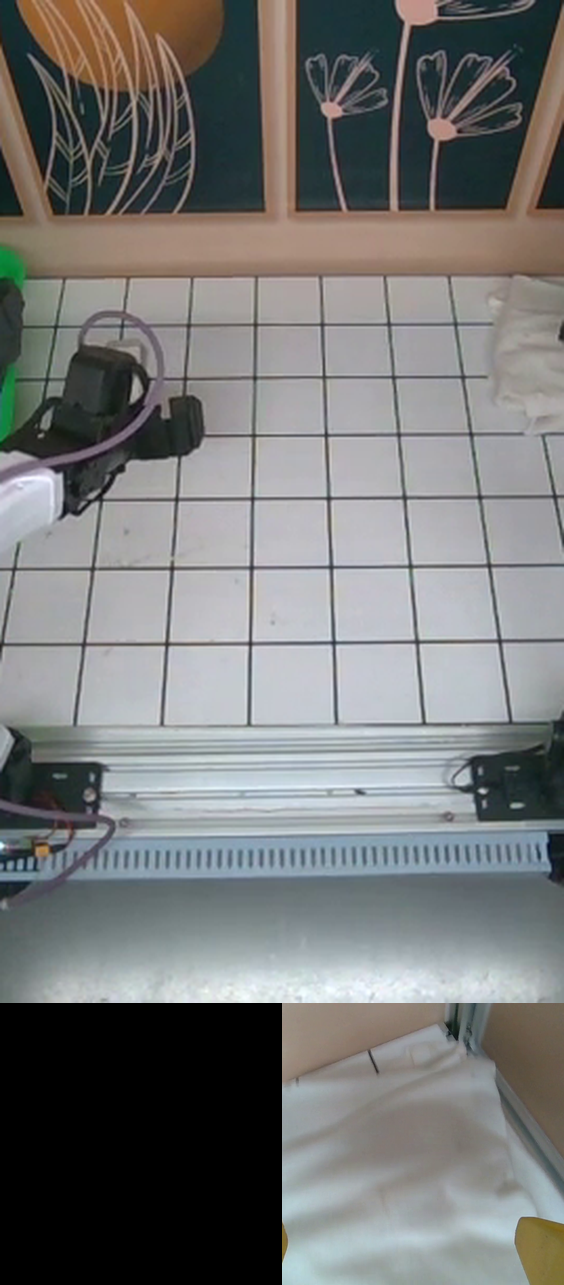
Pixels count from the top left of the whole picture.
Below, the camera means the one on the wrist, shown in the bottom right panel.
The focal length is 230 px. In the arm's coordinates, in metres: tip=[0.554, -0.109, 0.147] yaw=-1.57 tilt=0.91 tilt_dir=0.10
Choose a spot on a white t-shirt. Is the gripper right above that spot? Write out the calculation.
White t-shirt: pixel (383, 1168)
Spot straight below the gripper: (416, 1243)
Offset right in the picture: about -0.026 m
Offset up in the picture: about 0.064 m
Picture right, in the arm's axes = (cos(yaw), sin(yaw)) = (cos(-1.57), sin(-1.57)) = (0.001, -1.000)
Picture up, in the arm's axes = (-sin(yaw), cos(yaw)) = (1.000, 0.001)
Move = offset right * picture right + offset up * picture up = -0.026 * (0.001, -1.000) + 0.064 * (1.000, 0.001) = (0.064, 0.026) m
Target = tip + move = (0.554, -0.109) + (0.064, 0.026) = (0.618, -0.083) m
Length of the move = sqrt(0.064^2 + 0.026^2) = 0.069 m
Lined up (within 0.02 m)? 0.069 >= 0.02, so no
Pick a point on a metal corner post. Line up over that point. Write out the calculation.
Metal corner post: pixel (465, 1020)
Spot straight below the gripper: (416, 1243)
Offset right in the picture: about 0.078 m
Offset up in the picture: about 0.268 m
Picture right, in the arm's axes = (cos(yaw), sin(yaw)) = (cos(-1.57), sin(-1.57)) = (0.001, -1.000)
Picture up, in the arm's axes = (-sin(yaw), cos(yaw)) = (1.000, 0.001)
Move = offset right * picture right + offset up * picture up = 0.078 * (0.001, -1.000) + 0.268 * (1.000, 0.001) = (0.268, -0.078) m
Target = tip + move = (0.554, -0.109) + (0.268, -0.078) = (0.822, -0.187) m
Length of the move = sqrt(0.268^2 + (-0.078)^2) = 0.279 m
Lined up to begin with (within 0.02 m)? 0.279 >= 0.02, so no
